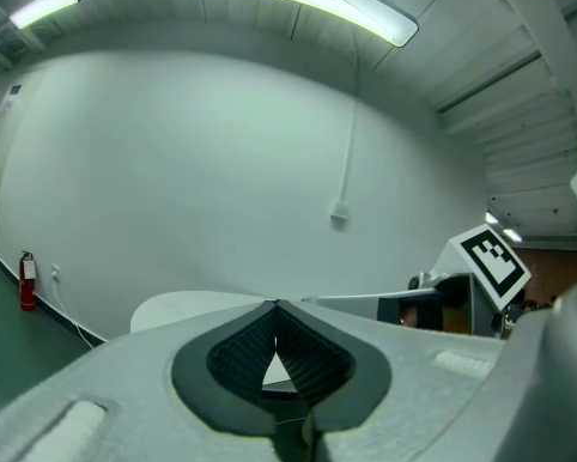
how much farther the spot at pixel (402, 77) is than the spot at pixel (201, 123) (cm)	19.3
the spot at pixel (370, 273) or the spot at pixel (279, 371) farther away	spot at pixel (370, 273)
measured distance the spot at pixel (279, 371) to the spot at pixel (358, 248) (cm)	80.3
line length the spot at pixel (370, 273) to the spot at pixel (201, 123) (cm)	133.4
